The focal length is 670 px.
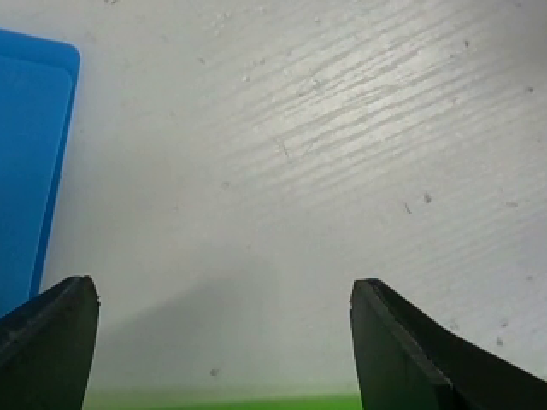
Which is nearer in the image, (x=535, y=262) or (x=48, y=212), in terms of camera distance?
(x=48, y=212)

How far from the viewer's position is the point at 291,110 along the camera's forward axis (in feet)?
0.733

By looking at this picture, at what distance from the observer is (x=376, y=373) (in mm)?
126

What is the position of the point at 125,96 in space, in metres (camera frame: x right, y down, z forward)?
(-0.048, -0.035, 0.217)

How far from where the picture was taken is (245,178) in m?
0.223

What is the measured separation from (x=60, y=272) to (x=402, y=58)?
13.4 cm

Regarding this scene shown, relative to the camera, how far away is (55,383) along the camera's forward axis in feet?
0.391

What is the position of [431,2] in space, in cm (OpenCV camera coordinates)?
(5.3, -6.8, 22.7)

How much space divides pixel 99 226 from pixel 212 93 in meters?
0.057

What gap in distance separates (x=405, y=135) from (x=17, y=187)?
129 mm

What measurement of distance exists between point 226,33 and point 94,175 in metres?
0.063

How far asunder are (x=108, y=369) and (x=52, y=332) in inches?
4.31

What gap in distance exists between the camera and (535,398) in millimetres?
81

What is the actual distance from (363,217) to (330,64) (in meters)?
0.053

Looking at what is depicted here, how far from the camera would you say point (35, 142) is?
0.689 feet

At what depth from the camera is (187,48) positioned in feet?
0.717

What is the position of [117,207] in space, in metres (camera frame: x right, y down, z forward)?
(-0.052, 0.001, 0.218)

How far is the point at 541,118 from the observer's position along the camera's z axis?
234 millimetres

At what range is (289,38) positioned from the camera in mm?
222
